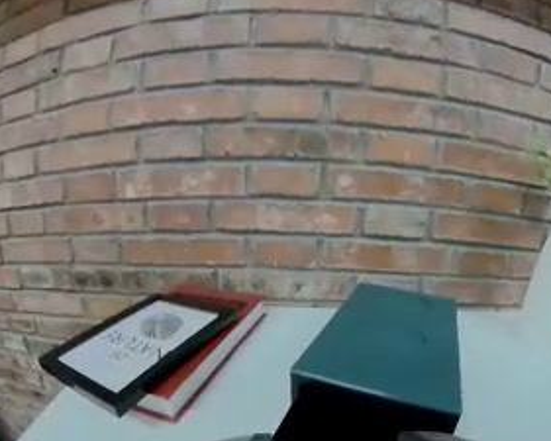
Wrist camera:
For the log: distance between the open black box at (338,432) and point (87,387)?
About 24.7 centimetres apart.

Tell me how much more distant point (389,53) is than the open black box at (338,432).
by 24.3 centimetres

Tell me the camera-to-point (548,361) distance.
I'd say 28.7 centimetres.

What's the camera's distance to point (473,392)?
Roughly 25.7 centimetres from the viewpoint.

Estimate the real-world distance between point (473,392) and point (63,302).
That's roughly 78.3 centimetres.

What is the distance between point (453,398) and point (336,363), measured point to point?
They're about 10.9 centimetres apart.

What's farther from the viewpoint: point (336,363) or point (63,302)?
I think point (63,302).

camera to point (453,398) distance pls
I'd say 18.0 centimetres.

